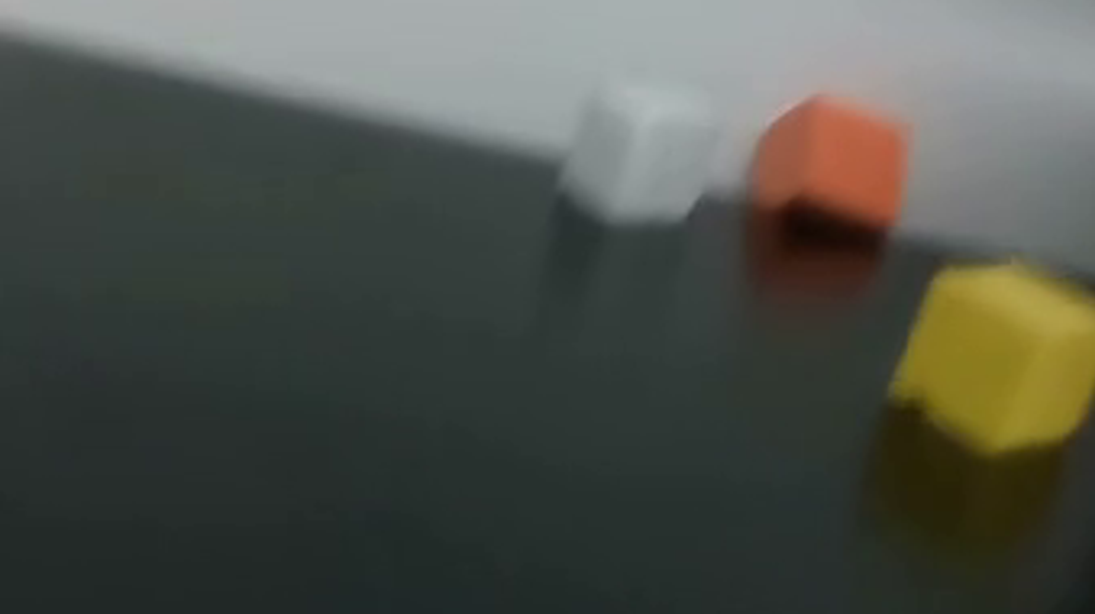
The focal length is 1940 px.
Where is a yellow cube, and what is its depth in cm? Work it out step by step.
Pixel: (1009, 353)
Edges: (918, 322), (1093, 396)
Span in the image = sqrt((1093 - 918)^2 + (396 - 322)^2) = 190 px
Real span ≈ 5.0 cm
Distance from the camera = focal length * real span / span in the image = 1940 * 5.0 / 190 = 51.1 cm
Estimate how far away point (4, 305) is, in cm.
42.6
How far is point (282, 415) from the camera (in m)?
0.412
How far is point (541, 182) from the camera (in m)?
0.608
